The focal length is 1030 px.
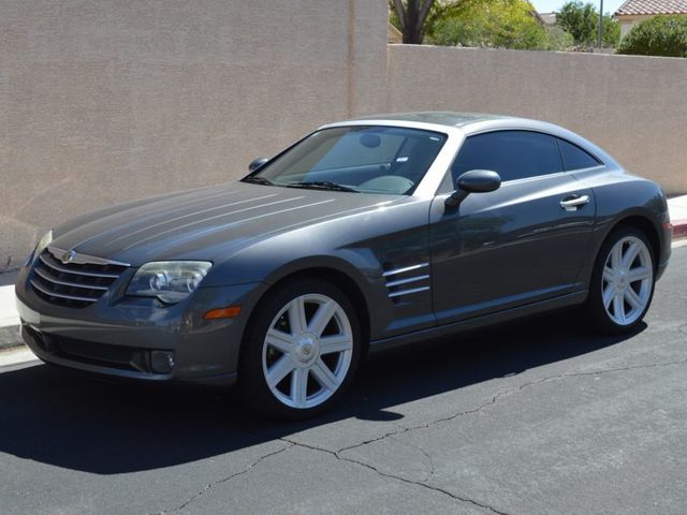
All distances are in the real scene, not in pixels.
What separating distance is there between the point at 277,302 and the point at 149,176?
5.48 m

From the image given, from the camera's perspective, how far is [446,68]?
13.0 m

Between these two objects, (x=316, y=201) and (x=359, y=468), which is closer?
(x=359, y=468)

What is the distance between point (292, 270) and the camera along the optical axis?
5102 millimetres

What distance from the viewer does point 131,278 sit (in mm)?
4969

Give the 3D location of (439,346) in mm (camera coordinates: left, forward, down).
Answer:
(-639, 6844, 589)

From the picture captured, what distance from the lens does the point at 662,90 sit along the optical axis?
15.7 meters

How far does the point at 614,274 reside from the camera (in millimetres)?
6988

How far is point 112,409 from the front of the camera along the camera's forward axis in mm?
5492

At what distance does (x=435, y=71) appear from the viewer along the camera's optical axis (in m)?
12.9

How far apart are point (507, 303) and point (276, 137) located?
5.49m

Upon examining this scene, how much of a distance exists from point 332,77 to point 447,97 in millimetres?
2081

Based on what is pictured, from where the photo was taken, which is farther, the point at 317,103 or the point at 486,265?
the point at 317,103

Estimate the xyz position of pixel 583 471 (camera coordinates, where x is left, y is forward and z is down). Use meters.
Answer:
(-1.09, 4.65, 0.97)

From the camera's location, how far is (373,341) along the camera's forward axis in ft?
18.2

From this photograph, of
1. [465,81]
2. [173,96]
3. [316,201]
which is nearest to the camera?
[316,201]

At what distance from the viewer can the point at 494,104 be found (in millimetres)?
13680

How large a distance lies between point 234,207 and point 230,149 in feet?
17.0

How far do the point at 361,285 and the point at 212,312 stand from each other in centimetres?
90

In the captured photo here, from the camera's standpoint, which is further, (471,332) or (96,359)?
(471,332)

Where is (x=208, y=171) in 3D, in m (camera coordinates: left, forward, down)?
(1.40, 10.66, -0.90)

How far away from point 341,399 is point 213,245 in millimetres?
1213

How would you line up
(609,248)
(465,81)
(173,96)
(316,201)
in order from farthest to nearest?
(465,81) > (173,96) > (609,248) > (316,201)
